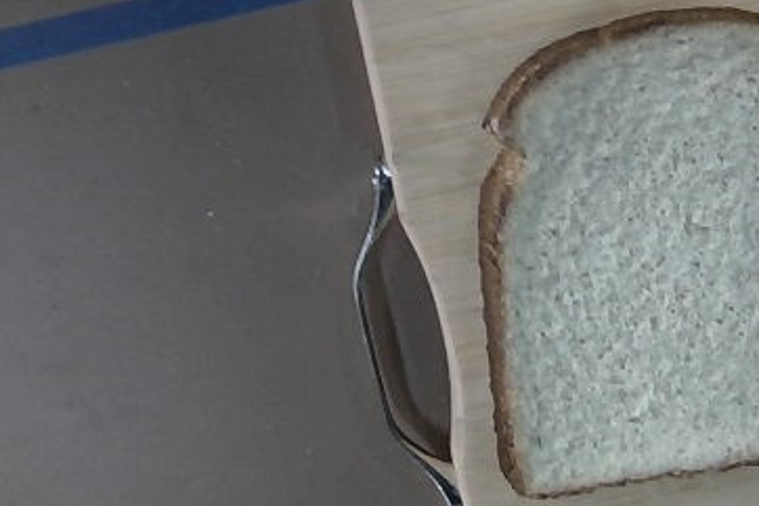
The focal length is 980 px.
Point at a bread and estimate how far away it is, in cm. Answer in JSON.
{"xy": [665, 227], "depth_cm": 26.8}
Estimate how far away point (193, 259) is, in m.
0.281
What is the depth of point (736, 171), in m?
0.263
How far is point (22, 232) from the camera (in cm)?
27.4
